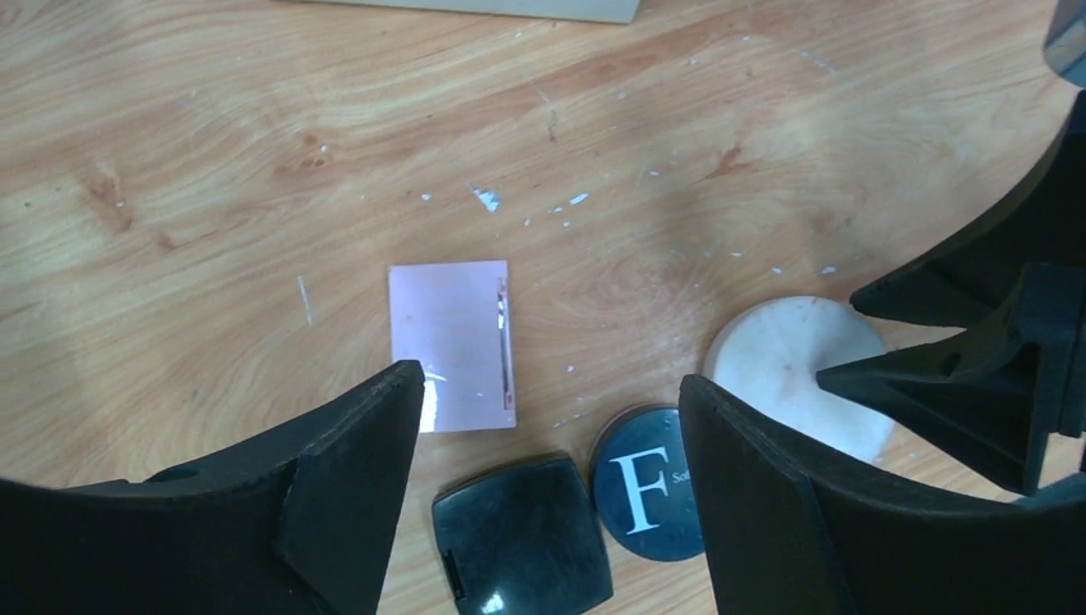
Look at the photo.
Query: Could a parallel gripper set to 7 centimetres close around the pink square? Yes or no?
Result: yes
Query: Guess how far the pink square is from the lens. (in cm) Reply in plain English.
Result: I'd say 24.0 centimetres.
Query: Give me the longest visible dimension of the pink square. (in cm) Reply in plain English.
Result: 7.2 centimetres, roughly.
